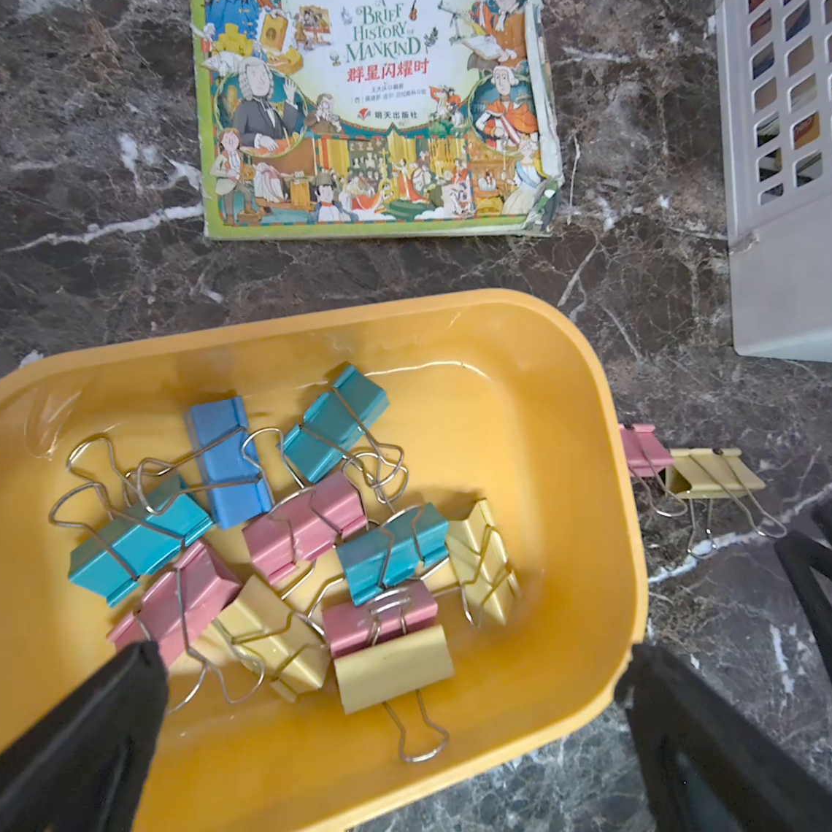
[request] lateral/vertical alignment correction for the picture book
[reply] left: 0.3 inches, up: 3.6 inches
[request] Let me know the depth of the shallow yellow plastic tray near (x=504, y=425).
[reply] 10.1 inches
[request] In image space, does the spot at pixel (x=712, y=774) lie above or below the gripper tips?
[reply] below
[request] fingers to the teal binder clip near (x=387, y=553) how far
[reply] 5.0 inches
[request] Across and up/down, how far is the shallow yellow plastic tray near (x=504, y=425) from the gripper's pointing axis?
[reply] right: 2.3 inches, down: 1.7 inches
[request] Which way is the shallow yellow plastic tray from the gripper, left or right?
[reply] right
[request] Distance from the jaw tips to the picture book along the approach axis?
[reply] 8.8 inches
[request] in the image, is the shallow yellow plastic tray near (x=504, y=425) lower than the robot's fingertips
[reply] no
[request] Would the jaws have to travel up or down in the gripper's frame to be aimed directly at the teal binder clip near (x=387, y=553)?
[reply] down
